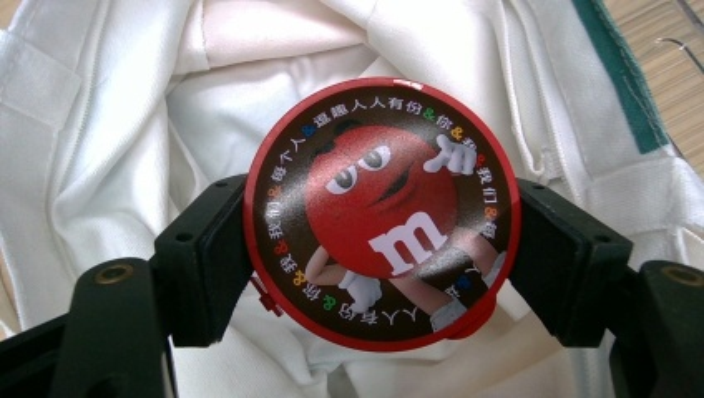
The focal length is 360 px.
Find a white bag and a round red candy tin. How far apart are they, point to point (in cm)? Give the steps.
White bag: at (150, 87), depth: about 16.5 cm
Round red candy tin: at (382, 203), depth: about 7.2 cm
Offset in the image plane: about 11.2 cm
Depth offset = 16.5 - 7.2 = 9.3 cm
Total distance = sqrt(offset in the image plane^2 + depth offset^2) = sqrt(11.2^2 + 9.3^2) = 14.6 cm
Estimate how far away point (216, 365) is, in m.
0.136
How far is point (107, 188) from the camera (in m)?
0.161
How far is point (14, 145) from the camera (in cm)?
13.2
